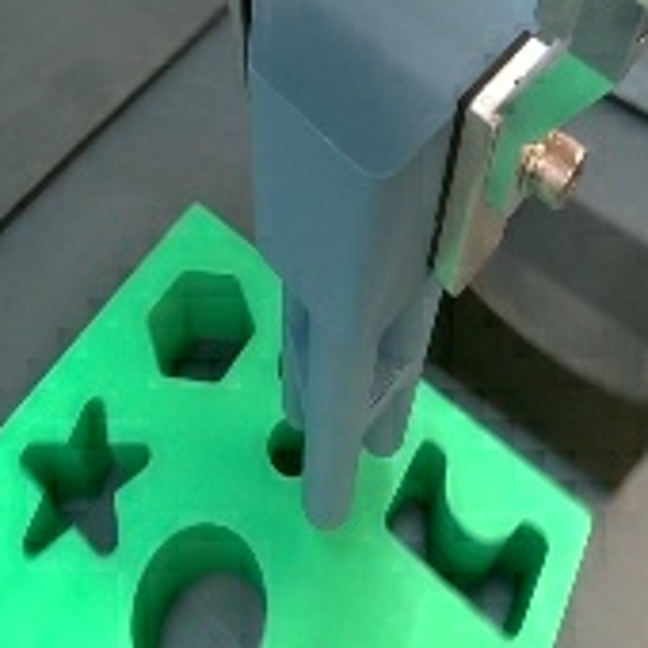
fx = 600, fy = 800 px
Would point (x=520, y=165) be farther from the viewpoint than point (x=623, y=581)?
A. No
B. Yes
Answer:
A.
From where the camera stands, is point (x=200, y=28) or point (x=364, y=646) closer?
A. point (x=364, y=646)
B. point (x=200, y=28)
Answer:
A.
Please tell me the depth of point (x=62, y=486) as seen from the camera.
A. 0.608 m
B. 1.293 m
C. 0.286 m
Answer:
C.
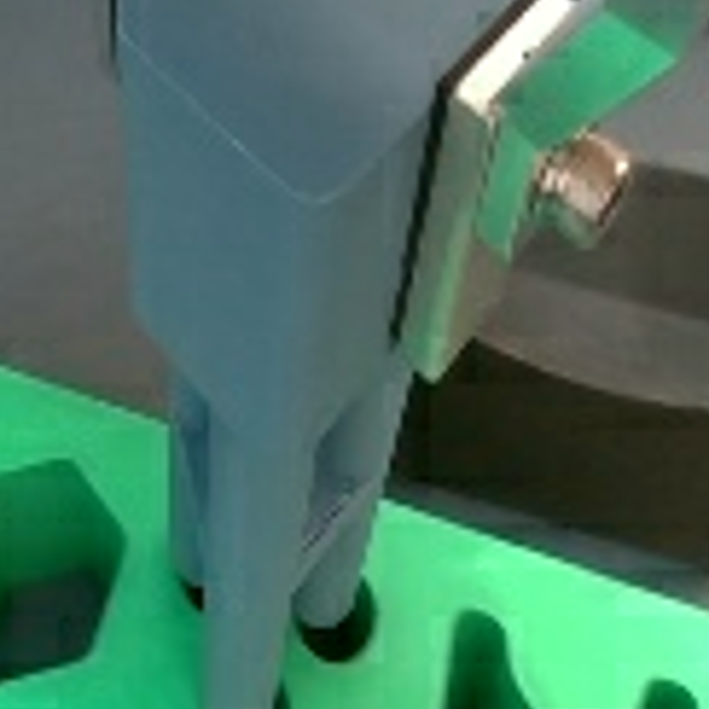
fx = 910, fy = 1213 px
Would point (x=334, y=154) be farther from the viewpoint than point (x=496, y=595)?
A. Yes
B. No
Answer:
B.
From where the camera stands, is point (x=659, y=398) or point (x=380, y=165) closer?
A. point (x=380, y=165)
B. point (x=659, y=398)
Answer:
A.
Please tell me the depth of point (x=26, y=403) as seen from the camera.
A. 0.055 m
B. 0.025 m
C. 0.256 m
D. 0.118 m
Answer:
C.
